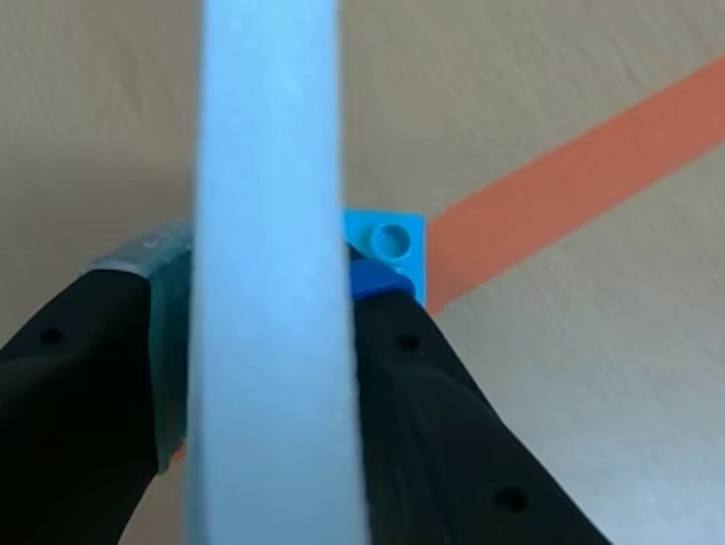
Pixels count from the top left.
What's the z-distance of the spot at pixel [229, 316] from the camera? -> 8 cm.
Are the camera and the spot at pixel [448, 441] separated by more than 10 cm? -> Nope.
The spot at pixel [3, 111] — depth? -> 19 cm.
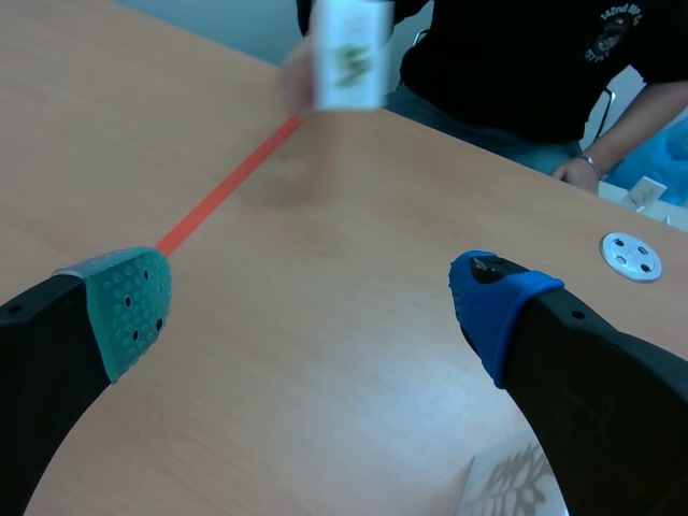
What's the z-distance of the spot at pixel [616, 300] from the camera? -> 49 cm.
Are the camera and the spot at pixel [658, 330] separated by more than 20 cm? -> Yep.
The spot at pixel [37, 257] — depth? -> 40 cm.
